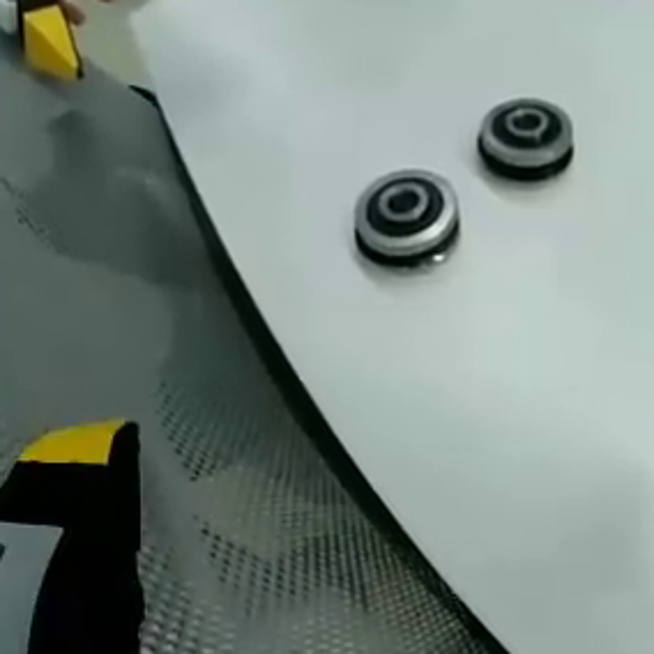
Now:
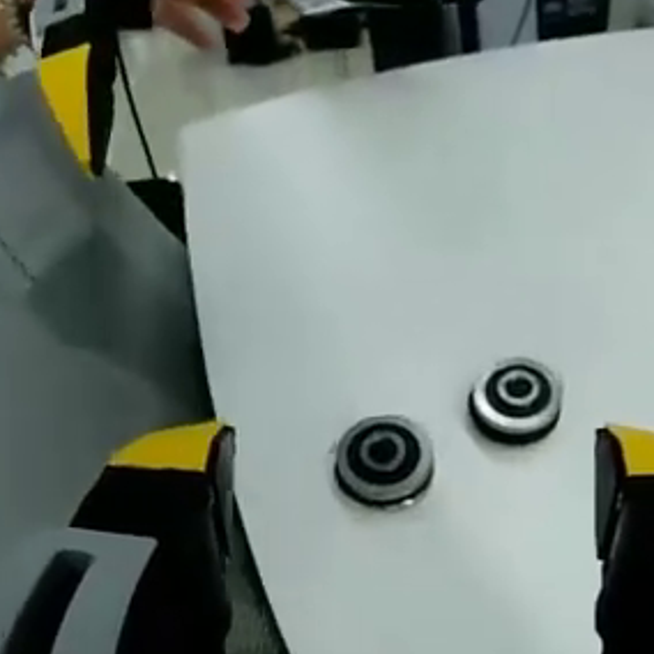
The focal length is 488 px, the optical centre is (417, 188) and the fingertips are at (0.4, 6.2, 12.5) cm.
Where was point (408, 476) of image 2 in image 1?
[435, 223]
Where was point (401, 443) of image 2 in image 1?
[423, 192]
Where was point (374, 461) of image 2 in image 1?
[396, 213]
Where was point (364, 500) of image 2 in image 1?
[391, 260]
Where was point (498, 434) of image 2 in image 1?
[512, 169]
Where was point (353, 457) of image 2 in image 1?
[373, 215]
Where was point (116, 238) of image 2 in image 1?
[88, 106]
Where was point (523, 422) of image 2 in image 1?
[536, 154]
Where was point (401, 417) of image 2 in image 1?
[418, 170]
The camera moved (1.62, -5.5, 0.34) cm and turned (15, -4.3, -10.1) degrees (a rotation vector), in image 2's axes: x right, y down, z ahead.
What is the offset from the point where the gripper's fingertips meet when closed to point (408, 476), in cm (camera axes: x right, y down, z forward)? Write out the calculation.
Same point in image 1: (435, 223)
Lens distortion: too large to triangulate
Depth by eye ≈ 17.5 cm
Right of the camera ≈ -0.3 cm
Down from the camera ≈ 11.8 cm
Offset = (right, down, depth) - fingertips = (-0.3, 11.8, 17.5) - (0.4, 6.2, 12.5) = (-0.7, 5.6, 5.0) cm
Between the fingers? no
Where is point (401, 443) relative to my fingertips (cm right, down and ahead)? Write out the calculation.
Same point in image 1: (423, 192)
Lens distortion: too large to triangulate
Depth by eye ≈ 18.8 cm
Right of the camera ≈ -0.6 cm
Down from the camera ≈ 10.9 cm
Offset = (right, down, depth) - fingertips = (-0.6, 10.9, 18.8) - (0.4, 6.2, 12.5) = (-1.0, 4.7, 6.3) cm
Between the fingers? no
